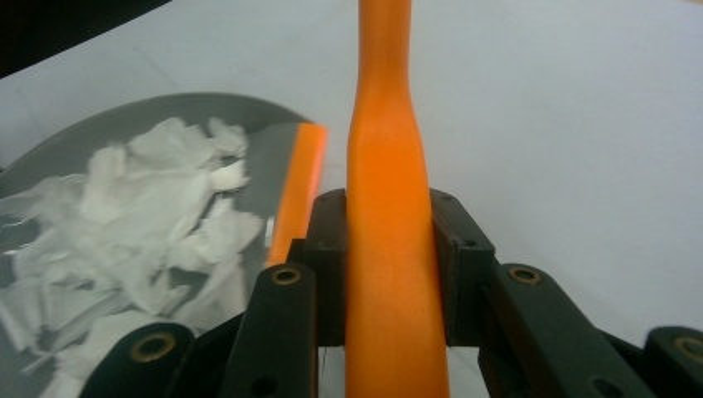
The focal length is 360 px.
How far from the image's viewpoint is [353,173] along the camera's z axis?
0.321 feet

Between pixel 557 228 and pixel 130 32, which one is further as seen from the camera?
pixel 130 32

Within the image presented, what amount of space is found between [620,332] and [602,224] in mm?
48

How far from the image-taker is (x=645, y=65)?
0.219 metres

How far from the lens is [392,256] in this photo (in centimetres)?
8.4

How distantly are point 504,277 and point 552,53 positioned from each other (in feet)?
0.727

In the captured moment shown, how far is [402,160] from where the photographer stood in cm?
9.8

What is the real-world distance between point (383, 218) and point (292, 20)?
25.8 centimetres

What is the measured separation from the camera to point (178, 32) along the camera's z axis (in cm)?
30.1

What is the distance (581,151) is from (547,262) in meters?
0.071

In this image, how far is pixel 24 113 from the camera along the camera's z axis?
261mm

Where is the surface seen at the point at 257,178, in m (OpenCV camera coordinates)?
(-0.052, -0.012, 0.202)

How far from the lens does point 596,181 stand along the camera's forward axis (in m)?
0.176

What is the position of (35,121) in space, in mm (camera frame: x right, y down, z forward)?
(-224, -56, 255)

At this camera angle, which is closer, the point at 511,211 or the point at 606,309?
the point at 606,309

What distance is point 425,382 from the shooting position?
73 millimetres

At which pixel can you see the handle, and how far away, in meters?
(390, 241), 0.086 meters

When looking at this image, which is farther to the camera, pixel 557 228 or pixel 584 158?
pixel 584 158
